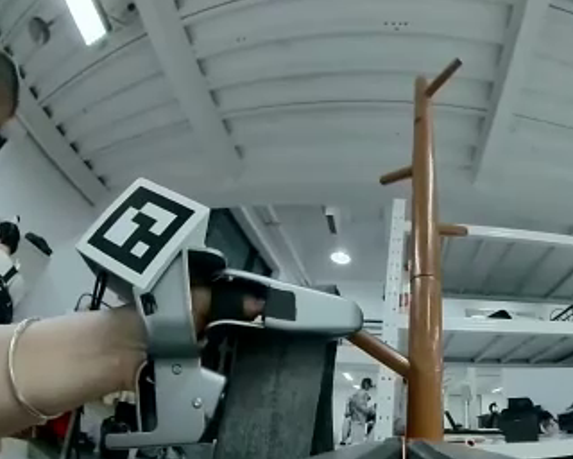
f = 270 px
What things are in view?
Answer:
Coat rack, gripper device, arm, dark cloth, shelves, people, ceiling lights
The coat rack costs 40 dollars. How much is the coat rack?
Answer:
40 dollars
Camera-wise, point (530, 94) or point (452, 189), which is closer?
Answer:
point (530, 94)
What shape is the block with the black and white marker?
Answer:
It is shaped like a cube.
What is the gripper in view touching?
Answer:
It appears to be holding a dark grey piece of cloth beside one of the rack's pegs.
Tell me the distance from the camera to point (536, 259). Measure in centimeters. Just the number.
Answer:
88.2
How far does the pole at (421, 273) lie from the point of view of this shot (centimeters)? Just the number.
Answer:
22.9
From where the camera stands, is point (414, 67) or point (231, 232) closer?
Answer:
point (414, 67)
